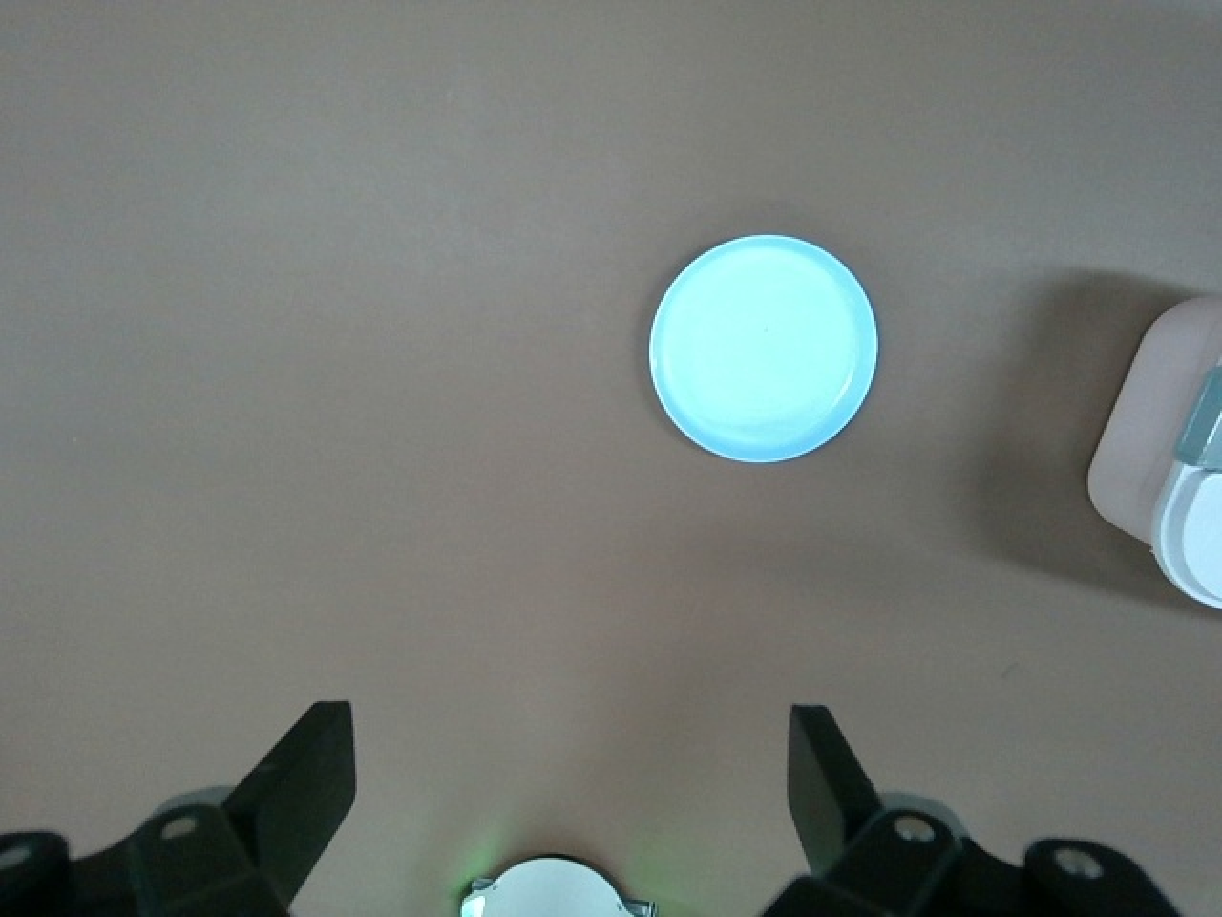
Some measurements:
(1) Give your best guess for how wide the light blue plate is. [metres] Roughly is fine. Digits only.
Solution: 0.19
